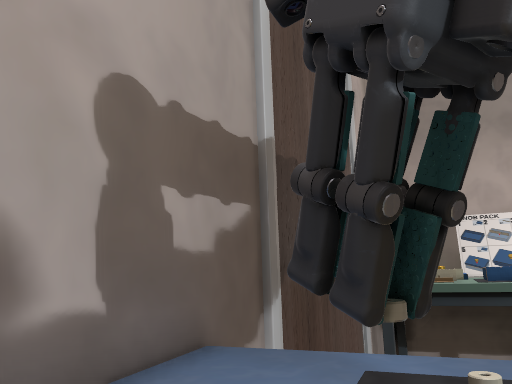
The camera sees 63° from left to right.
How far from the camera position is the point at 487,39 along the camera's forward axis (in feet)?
0.477

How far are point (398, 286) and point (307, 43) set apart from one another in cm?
11.3

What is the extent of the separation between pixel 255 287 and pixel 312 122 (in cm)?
44.1

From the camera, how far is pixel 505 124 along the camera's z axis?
1.907m

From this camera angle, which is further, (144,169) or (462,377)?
(144,169)

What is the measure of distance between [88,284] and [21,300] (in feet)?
0.180

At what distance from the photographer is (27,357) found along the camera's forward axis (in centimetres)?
25.8

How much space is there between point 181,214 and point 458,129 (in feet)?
1.002

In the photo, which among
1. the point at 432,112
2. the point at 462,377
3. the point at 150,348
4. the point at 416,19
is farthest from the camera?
the point at 432,112

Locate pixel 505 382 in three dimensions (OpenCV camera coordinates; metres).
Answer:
(0.162, 0.123, 0.272)

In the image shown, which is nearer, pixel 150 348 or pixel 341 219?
pixel 341 219

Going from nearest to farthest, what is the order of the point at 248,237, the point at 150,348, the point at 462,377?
the point at 462,377
the point at 150,348
the point at 248,237

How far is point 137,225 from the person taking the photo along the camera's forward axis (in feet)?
1.202

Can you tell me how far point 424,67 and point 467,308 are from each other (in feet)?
6.557

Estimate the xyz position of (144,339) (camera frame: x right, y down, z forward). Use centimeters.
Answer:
(-9.6, 12.6, 36.0)

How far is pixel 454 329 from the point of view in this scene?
6.134 feet

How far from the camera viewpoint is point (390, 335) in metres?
1.442

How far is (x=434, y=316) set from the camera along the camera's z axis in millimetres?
1908

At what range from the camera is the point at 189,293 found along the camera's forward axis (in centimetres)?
43.2

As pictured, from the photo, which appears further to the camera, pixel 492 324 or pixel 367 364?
pixel 492 324

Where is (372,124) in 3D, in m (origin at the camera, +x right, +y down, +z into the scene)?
(0.042, -0.025, 0.153)

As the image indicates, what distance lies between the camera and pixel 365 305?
6.40 inches

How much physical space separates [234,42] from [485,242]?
5.170ft
